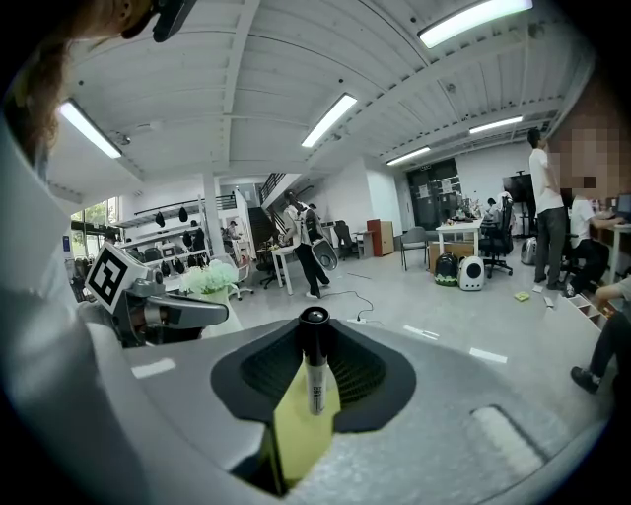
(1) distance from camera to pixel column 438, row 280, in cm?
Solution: 166
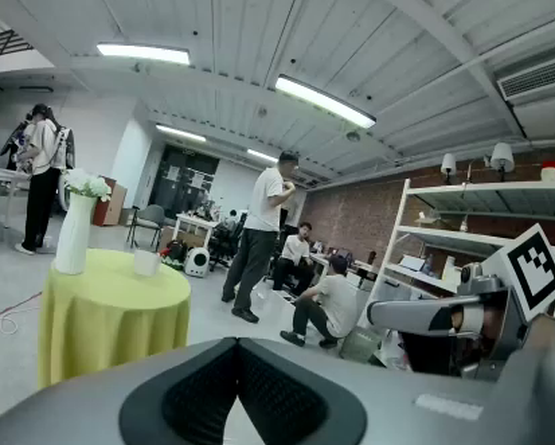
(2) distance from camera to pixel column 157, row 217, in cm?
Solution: 285
